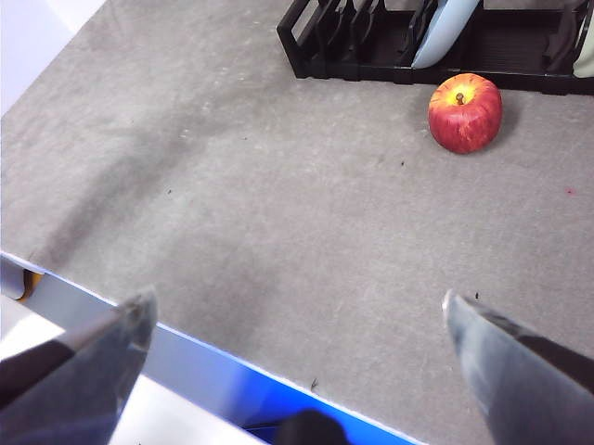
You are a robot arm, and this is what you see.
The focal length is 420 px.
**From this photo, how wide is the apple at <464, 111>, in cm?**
7.1

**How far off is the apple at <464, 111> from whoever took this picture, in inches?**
15.4

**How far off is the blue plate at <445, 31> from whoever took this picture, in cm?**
39.7

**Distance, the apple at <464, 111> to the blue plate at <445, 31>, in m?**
0.079

